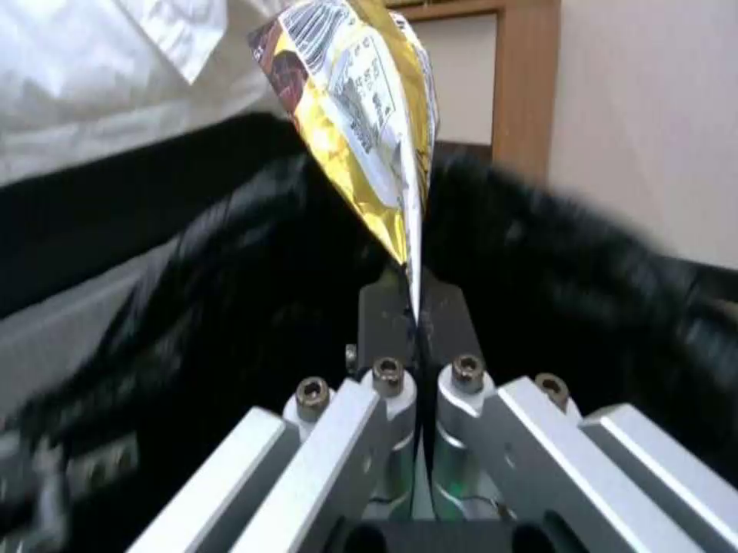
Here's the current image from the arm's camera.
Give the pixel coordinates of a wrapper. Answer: (361, 115)
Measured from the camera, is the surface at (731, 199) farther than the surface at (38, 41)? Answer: yes
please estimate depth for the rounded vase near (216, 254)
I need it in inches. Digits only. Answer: not in frame
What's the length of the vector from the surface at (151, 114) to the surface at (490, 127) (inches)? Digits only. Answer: 20.7
